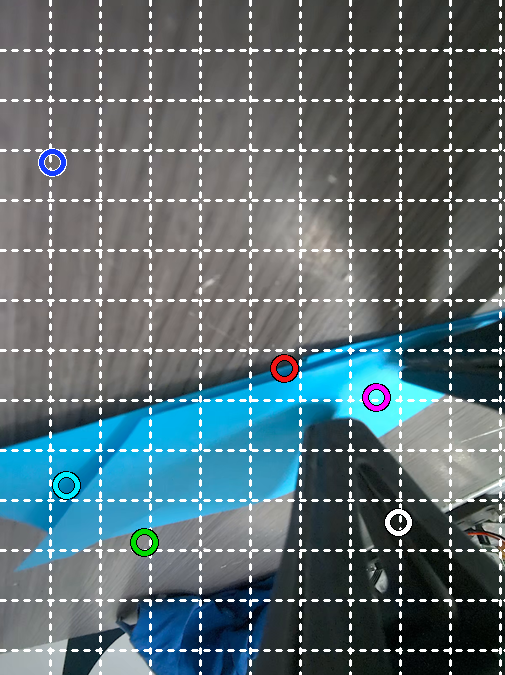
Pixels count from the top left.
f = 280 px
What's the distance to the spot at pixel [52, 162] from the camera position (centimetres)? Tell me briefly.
4.5 cm from the camera.
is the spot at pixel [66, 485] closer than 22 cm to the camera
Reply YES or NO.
YES
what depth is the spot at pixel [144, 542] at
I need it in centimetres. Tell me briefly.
It's 15.0 cm away.
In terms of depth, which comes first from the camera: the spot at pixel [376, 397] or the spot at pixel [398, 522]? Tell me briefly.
the spot at pixel [398, 522]
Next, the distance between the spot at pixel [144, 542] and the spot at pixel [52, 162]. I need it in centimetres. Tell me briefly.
The distance is about 17.8 cm.
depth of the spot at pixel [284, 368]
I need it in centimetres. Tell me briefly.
The depth is 8.4 cm.
